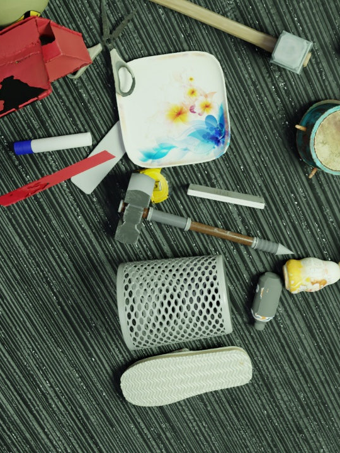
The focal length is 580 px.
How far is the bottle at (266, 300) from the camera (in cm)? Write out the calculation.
Opposite edges: (272, 272), (257, 330)
Physical size parallel to the image plane ≈ 11.2 cm
Size in pixels = sqrt((272 - 257)^2 + (330 - 272)^2) = 60 px
Distance = focal length * physical size / size in pixels = 580 * 11.2 / 60 = 108.3 cm
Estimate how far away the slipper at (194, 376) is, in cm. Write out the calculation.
Opposite edges: (120, 389), (250, 357)
Physical size parallel to the image plane ≈ 26.0 cm
Size in pixels = sqrt((250 - 120)^2 + (389 - 357)^2) = 134 px
Distance = focal length * physical size / size in pixels = 580 * 26.0 / 134 = 112.5 cm
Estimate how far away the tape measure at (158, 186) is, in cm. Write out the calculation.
Opposite edges: (149, 168), (163, 201)
Physical size parallel to the image plane ≈ 6.4 cm
Size in pixels = sqrt((163 - 149)^2 + (201 - 168)^2) = 36 px
Distance = focal length * physical size / size in pixels = 580 * 6.4 / 36 = 103.1 cm
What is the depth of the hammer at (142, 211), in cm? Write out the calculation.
Opposite edges: (115, 239), (293, 252)
Physical size parallel to the image plane ≈ 31.6 cm
Size in pixels = sqrt((293 - 115)^2 + (252 - 239)^2) = 178 px
Distance = focal length * physical size / size in pixels = 580 * 31.6 / 178 = 103.0 cm
